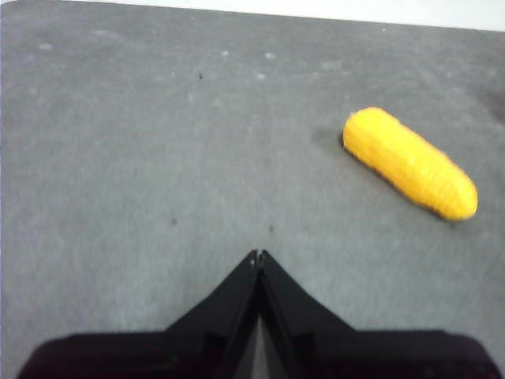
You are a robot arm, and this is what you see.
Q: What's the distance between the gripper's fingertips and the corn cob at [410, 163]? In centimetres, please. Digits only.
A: 20.9
